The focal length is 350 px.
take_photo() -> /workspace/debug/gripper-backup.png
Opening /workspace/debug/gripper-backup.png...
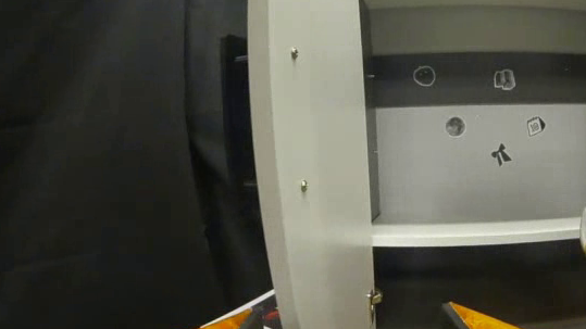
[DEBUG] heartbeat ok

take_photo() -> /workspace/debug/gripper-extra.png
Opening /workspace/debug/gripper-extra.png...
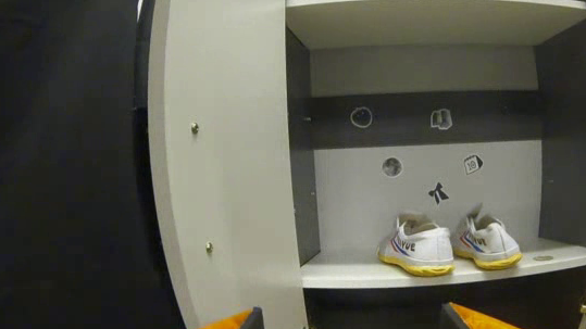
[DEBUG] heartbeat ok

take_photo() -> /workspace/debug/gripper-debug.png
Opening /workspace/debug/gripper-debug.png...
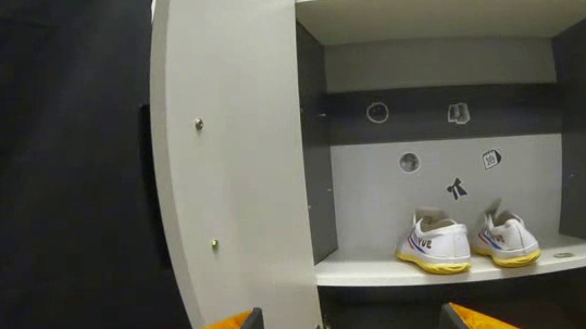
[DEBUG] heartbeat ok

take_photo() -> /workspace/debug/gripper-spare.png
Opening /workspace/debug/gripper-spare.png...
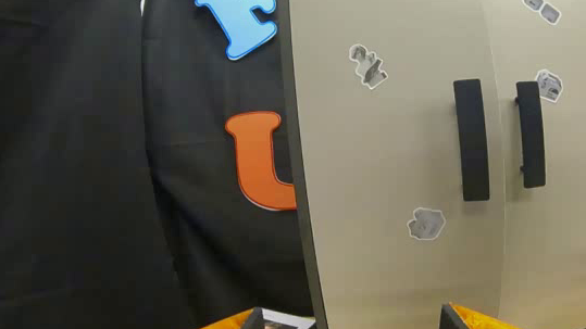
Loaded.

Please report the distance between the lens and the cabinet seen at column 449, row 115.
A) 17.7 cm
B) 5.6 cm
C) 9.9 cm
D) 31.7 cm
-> D) 31.7 cm
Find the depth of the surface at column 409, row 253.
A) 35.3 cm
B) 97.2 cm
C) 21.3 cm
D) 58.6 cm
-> A) 35.3 cm
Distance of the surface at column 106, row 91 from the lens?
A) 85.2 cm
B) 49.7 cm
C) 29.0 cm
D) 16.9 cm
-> A) 85.2 cm
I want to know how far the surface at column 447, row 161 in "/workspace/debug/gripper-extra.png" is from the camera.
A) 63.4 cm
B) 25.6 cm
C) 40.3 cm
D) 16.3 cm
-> A) 63.4 cm
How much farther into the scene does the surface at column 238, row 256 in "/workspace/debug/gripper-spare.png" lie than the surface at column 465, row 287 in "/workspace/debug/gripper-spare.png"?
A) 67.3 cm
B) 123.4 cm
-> A) 67.3 cm
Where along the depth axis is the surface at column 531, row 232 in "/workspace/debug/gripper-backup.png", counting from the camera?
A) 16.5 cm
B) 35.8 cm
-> B) 35.8 cm
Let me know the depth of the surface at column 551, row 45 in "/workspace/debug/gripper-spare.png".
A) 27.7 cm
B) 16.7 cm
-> A) 27.7 cm
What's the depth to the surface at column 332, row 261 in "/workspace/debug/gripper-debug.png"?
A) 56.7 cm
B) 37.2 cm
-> A) 56.7 cm
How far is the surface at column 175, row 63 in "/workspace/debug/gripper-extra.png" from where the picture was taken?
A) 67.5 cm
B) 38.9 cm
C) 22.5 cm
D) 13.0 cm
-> C) 22.5 cm
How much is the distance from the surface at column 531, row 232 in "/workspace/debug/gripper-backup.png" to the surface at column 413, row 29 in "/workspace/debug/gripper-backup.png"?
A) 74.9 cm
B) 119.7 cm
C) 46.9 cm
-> C) 46.9 cm
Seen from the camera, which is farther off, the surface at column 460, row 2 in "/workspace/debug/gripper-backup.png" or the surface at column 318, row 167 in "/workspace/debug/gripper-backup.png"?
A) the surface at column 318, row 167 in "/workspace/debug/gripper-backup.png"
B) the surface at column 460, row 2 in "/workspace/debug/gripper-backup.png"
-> B) the surface at column 460, row 2 in "/workspace/debug/gripper-backup.png"
